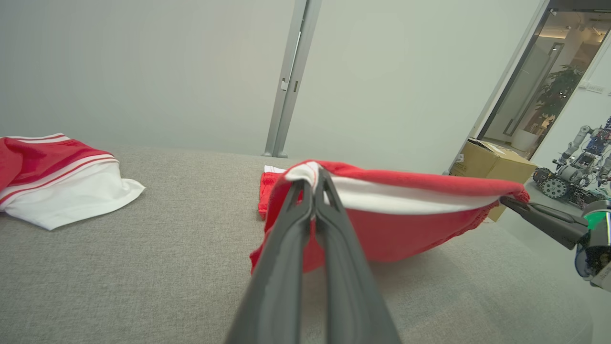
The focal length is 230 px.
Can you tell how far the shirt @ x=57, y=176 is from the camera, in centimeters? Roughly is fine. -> ~23 cm.
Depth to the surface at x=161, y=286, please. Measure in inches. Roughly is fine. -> ~7 in.
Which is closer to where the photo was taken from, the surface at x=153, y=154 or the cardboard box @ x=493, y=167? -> The surface at x=153, y=154.
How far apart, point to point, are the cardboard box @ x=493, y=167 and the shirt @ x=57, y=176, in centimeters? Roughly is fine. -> ~126 cm.
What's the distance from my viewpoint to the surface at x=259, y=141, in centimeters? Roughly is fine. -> ~74 cm.
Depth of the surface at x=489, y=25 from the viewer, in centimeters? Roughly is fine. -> ~76 cm.
